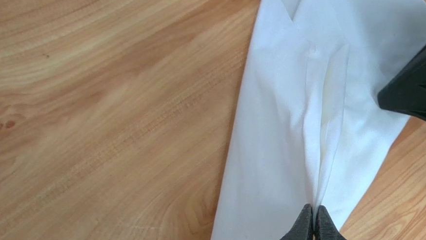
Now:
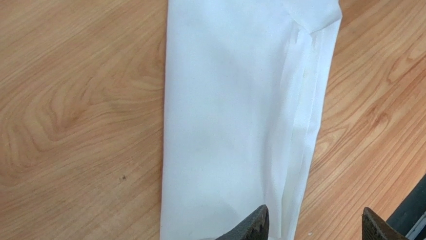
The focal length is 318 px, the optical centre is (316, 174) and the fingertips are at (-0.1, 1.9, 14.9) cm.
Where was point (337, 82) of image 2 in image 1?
[410, 174]
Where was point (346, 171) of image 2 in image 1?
out of view
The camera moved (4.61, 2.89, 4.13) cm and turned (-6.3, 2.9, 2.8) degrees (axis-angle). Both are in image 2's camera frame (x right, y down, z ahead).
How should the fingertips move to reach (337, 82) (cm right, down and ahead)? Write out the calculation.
Match in image 1: (410, 174)
Lens distortion: small
Without the rotation = (410, 174) rotated by (6.3, -2.9, -2.8) degrees = (392, 135)
Shift in x = 392 - 337 = 55 px
Pixels from centre = 392 - 316 = 76 px
Depth = (focal length × move right - pixels from centre × move ahead) / shift = (318 × 4.61 - 76 × 4.13) / 55 = (1465.98 - 313.88) / 55 = 1152.1 / 55 = 20.9 cm
Right of the camera = (x - centre x) × depth / focal length = (337 - 316) × 20.9 / 318 = 1.4 cm
Down from the camera = (y - centre y) × depth / focal length = (82 - 174) × 20.9 / 318 = -6.0 cm
From the fingertips = (right, down, depth) - fingertips = (1.4, -6.0, 20.9) - (-0.1, 1.9, 14.9) = (1.5, -7.9, 6.0) cm
Between the fingers? no
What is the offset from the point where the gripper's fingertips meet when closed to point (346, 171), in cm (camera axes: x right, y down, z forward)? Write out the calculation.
Match in image 1: out of view, so can't triangulate
Depth ≈ 21.4 cm
Right of the camera = (x - centre x) × depth / focal length = (346 - 316) × 21.4 / 318 = 2.0 cm
Down from the camera = (y - centre y) × depth / focal length = (171 - 174) × 21.4 / 318 = -0.2 cm
From the fingertips = (right, down, depth) - fingertips = (2.0, -0.2, 21.4) - (-0.1, 1.9, 14.9) = (2.1, -2.1, 6.5) cm
Between the fingers? no
